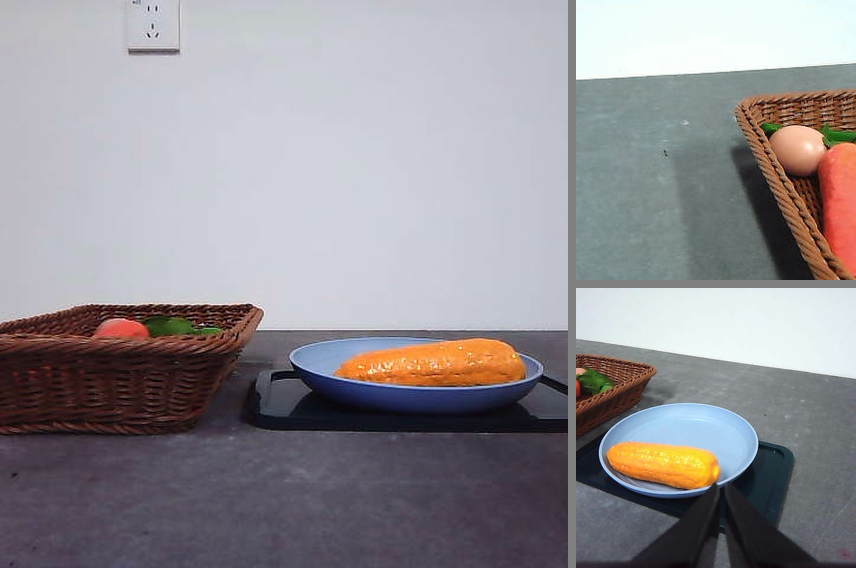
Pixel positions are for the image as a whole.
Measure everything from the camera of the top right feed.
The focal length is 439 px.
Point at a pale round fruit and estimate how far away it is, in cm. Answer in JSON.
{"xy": [798, 149], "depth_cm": 37.5}
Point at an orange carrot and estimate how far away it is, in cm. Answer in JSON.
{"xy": [845, 200], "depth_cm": 30.9}
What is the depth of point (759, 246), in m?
0.337
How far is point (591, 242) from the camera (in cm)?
34.9
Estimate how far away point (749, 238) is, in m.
0.346
